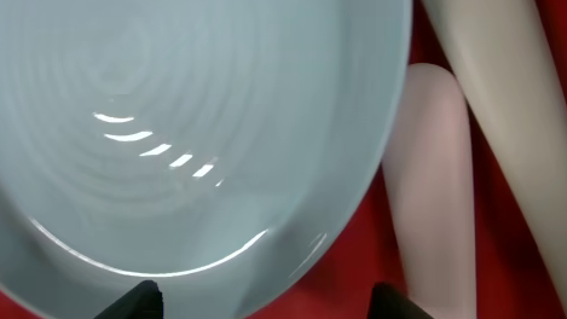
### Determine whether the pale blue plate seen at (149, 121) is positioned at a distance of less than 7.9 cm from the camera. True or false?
False

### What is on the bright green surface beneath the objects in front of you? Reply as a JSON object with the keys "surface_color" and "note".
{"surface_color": "red", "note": "The surface isn't green; it is red, and a plate and long pale objects are on it."}

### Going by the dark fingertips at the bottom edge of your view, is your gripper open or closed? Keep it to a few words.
It's open.

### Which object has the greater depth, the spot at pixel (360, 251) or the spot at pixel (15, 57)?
The spot at pixel (15, 57)

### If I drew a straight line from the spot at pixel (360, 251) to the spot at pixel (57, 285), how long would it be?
11.1 cm

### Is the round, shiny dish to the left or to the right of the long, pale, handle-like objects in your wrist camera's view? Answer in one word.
Left

